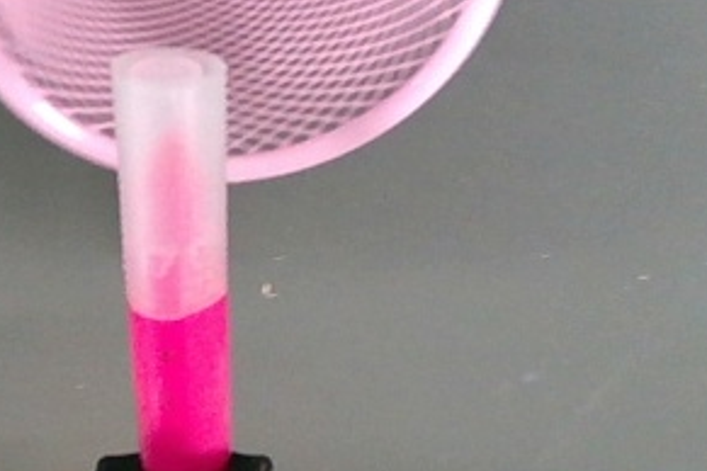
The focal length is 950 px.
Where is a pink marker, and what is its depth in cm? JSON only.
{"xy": [171, 91], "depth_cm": 11.2}
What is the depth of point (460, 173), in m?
0.326
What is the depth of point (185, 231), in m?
0.122
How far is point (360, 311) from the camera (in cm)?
37.2
